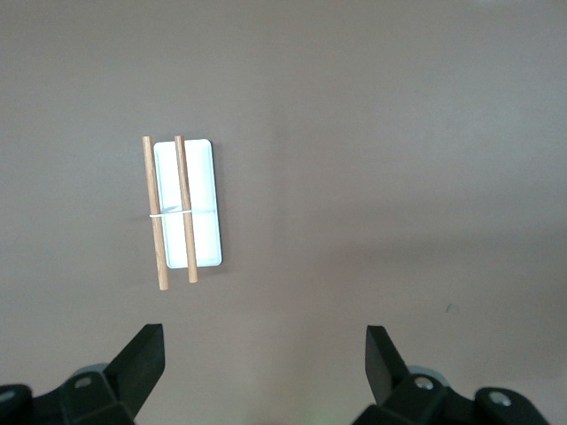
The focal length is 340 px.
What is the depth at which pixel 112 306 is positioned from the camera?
0.685 m

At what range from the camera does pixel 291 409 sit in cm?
71.6

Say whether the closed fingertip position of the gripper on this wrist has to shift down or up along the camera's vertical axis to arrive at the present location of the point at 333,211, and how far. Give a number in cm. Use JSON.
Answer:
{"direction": "up", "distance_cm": 7.2}

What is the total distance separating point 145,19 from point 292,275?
0.554 m

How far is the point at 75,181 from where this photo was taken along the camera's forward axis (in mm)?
656

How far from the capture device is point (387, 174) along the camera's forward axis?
664 mm

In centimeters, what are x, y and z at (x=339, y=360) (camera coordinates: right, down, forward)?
(11.0, 29.8, 70.6)

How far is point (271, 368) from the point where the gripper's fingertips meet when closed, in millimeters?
597

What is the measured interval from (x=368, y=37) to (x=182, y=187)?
0.437 m

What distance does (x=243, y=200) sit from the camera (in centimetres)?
66.5

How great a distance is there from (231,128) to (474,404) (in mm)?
612

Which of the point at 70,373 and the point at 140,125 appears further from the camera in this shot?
the point at 70,373

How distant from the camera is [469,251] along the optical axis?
68.4 centimetres

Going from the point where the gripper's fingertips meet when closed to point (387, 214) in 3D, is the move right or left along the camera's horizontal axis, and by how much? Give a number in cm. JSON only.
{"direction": "right", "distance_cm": 20.9}

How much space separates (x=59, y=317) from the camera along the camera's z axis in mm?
686

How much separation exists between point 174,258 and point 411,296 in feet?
1.538

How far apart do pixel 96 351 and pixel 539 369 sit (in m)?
0.922

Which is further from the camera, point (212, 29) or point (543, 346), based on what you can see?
point (543, 346)

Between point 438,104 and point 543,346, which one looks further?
point 543,346

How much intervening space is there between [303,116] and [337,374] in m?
0.525

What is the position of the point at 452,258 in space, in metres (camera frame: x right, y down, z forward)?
(0.333, 0.084, 0.685)

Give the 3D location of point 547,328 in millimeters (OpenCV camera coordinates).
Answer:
(542, 231, 705)

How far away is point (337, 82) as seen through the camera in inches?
25.30

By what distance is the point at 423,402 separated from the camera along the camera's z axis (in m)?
0.097

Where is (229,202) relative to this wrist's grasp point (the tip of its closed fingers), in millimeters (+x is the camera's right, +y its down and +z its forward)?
(-100, -89, 500)
